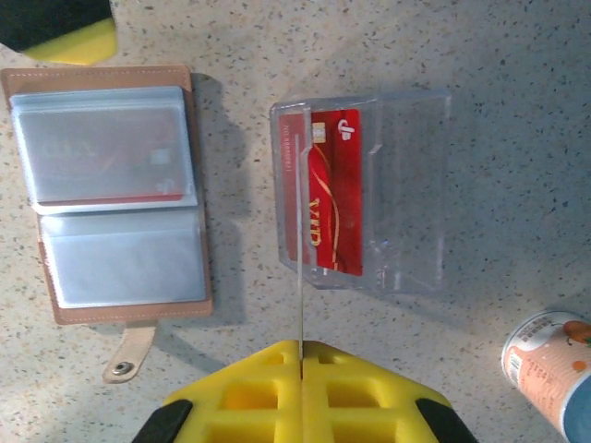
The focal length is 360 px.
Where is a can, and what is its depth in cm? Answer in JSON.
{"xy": [551, 369], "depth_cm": 23.7}
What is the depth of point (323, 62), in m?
0.217
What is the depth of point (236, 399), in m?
0.072
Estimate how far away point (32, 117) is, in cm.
20.1
